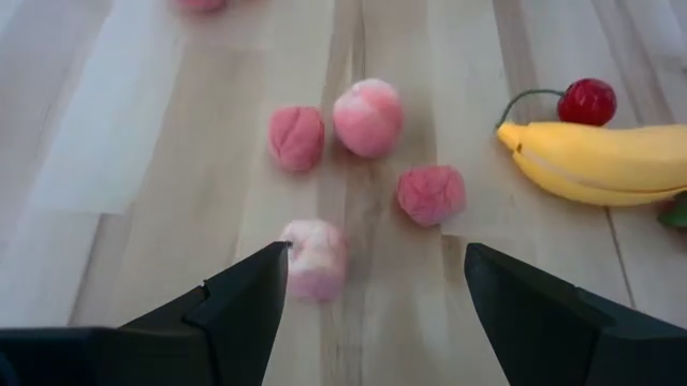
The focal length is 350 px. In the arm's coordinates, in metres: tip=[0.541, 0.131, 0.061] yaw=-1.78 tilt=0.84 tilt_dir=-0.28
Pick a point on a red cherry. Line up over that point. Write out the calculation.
Red cherry: pixel (586, 101)
Where the gripper would land: (364, 286)
Offset right in the image ≈ 0.111 m
Offset up in the image ≈ 0.087 m
Image right, in the arm's axes = (cos(yaw), sin(yaw)) = (cos(-1.78), sin(-1.78)) = (-0.208, -0.978)
Image up, in the arm's axes = (-sin(yaw), cos(yaw)) = (0.978, -0.208)
Move = offset right · image right + offset up · image up = 0.111 · (-0.208, -0.978) + 0.087 · (0.978, -0.208) = (0.062, -0.127) m
Target = tip + move = (0.541, 0.131) + (0.062, -0.127) = (0.603, 0.004) m
Length of the move = √(0.062² + (-0.127)²) = 0.141 m
Lined up before the move (within 0.02 m)? 0.141 ≥ 0.02, so no
